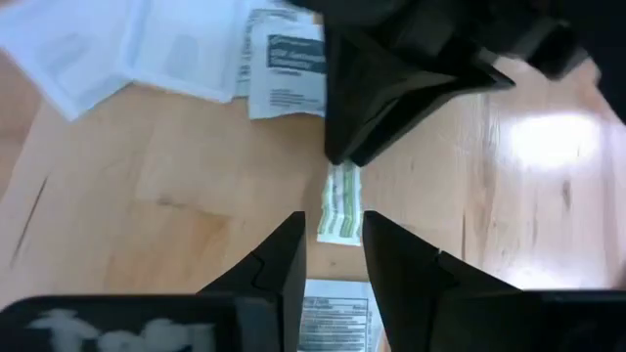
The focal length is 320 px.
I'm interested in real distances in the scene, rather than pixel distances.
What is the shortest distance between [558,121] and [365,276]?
0.603 feet

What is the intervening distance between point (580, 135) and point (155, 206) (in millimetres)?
280

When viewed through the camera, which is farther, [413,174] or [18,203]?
[413,174]

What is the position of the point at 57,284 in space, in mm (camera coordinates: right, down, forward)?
(-100, 43, 125)

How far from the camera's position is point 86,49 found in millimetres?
143

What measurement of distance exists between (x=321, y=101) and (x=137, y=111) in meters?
0.089

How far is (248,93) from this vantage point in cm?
16.1

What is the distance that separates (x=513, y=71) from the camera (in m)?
0.220

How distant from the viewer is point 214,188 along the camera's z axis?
149 mm

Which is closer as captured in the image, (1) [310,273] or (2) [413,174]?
(1) [310,273]

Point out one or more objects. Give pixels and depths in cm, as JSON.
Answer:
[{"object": "strip", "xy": [342, 209], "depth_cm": 16.5}]

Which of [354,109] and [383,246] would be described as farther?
[354,109]

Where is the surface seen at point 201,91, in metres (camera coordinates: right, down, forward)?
(-0.053, -0.041, 0.155)

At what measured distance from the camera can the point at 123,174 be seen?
139 millimetres

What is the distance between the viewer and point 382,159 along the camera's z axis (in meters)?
0.178

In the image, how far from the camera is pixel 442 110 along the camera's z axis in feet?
0.645

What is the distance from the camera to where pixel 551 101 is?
22.6 centimetres

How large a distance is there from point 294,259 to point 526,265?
0.185m
